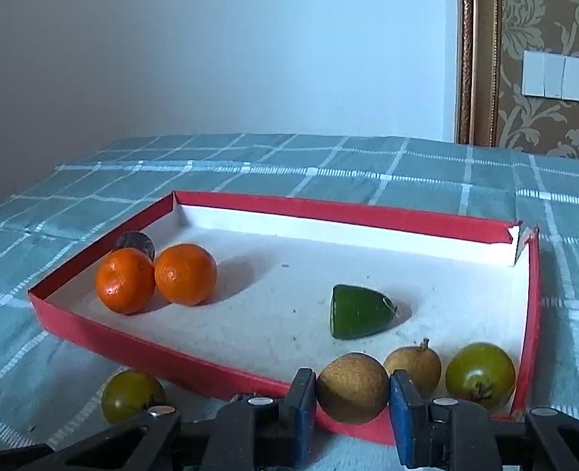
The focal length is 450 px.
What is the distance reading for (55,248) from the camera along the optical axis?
1.374ft

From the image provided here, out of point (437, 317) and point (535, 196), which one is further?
point (535, 196)

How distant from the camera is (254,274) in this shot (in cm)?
33.3

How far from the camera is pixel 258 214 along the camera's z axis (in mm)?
387

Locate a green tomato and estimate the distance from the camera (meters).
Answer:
[480,375], 0.183 meters

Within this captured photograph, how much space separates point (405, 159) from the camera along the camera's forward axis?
1.800 feet

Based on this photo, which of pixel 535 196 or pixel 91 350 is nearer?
pixel 91 350

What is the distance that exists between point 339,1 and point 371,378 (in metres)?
0.849

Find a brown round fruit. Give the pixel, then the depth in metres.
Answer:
[353,387], 0.128 metres

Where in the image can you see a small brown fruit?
(417, 364)

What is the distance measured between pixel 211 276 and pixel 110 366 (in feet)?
0.293

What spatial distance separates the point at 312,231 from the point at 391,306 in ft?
0.412

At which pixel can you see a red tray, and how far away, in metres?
(72, 314), 0.251 metres

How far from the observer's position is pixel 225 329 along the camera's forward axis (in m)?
0.277

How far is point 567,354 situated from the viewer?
22.1 cm

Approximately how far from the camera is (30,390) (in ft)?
0.785

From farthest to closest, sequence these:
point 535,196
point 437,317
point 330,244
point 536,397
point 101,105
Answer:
point 101,105 > point 535,196 > point 330,244 > point 437,317 > point 536,397

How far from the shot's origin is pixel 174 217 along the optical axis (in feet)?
1.375

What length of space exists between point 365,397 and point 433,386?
90mm

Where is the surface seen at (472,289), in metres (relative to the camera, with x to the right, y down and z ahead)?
(0.123, 0.036, 0.285)

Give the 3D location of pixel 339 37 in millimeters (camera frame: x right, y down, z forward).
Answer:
(90, -396, 838)
